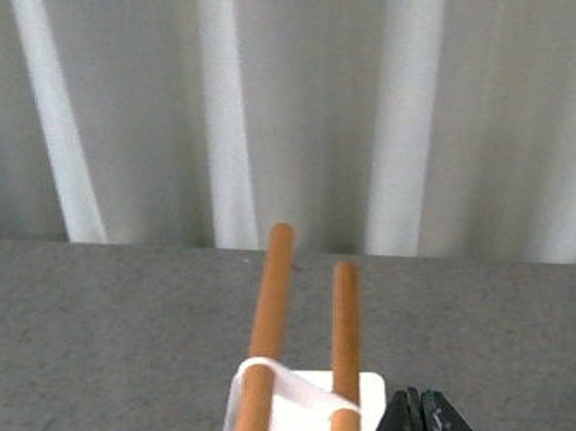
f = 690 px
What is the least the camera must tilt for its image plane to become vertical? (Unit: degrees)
29 deg.
